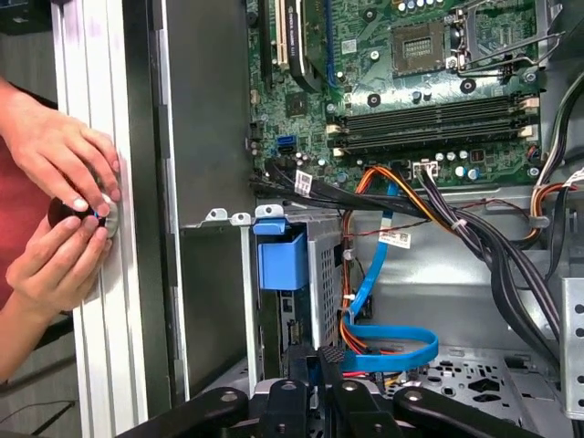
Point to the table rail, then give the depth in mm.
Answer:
(91, 110), 464 mm

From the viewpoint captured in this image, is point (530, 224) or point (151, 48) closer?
point (151, 48)

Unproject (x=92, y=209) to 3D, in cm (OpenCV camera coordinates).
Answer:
(-23.0, -1.6, 41.9)

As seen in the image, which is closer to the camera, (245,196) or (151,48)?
(151,48)

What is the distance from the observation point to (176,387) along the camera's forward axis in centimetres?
21.8

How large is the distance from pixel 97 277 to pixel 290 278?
14.57 inches

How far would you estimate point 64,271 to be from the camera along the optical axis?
40.3 cm

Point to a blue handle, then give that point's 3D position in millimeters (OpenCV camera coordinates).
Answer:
(280, 258), at (-5, 20, 203)

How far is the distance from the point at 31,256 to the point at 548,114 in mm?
515

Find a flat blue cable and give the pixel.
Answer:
(391,332)

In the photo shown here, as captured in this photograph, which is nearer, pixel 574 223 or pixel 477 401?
pixel 574 223

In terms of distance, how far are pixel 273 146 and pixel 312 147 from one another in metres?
0.040

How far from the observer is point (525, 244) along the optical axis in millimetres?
254

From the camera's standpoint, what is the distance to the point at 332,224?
263 millimetres

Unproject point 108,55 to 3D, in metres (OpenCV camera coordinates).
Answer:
(-0.228, -0.211, 0.450)

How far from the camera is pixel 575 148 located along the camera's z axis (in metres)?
0.273

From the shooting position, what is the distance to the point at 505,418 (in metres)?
0.225

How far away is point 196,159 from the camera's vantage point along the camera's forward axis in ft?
0.814

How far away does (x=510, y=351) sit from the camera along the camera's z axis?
30.3 centimetres

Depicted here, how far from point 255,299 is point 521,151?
235 millimetres
